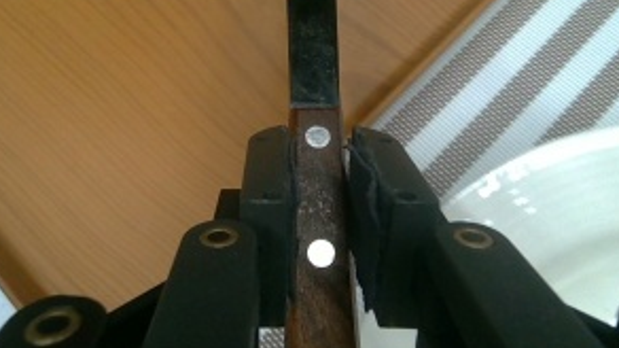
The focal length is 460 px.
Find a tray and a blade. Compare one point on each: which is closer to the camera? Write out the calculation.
Tray: at (60, 32), depth ≈ 19.0 cm
Blade: at (312, 79), depth ≈ 11.2 cm
Depths: 11.2 < 19.0
Closer to the camera: blade
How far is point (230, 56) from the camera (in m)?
0.184
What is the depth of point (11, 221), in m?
0.171
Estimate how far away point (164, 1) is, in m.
0.192
